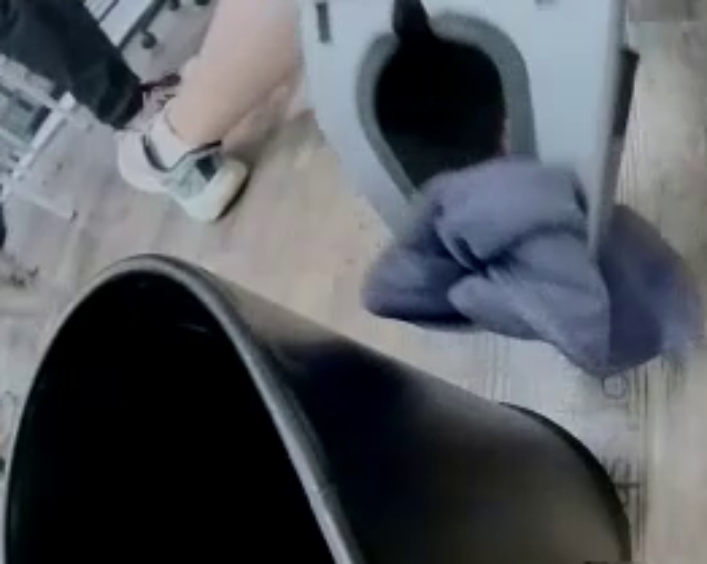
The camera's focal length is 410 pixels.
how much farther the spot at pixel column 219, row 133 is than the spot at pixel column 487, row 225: 53 cm
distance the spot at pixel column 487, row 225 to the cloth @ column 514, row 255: 1 cm
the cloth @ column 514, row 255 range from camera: 10 cm
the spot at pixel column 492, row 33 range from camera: 9 cm
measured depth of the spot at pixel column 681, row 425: 19 cm
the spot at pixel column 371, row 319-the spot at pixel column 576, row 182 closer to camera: the spot at pixel column 576, row 182
